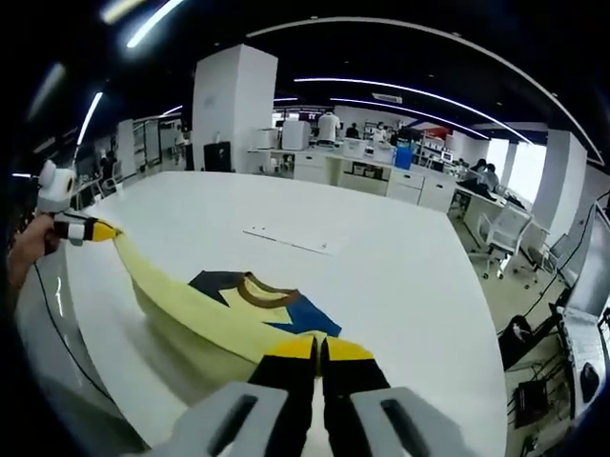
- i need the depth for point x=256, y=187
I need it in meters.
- 0.936 m.
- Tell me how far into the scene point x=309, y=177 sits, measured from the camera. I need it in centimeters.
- 241.8 cm.
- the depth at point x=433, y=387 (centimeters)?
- 21.8 cm.
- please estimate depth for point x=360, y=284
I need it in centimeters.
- 42.6 cm.
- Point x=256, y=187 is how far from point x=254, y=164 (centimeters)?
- 226.1 cm.
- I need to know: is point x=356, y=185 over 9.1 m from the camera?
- No.
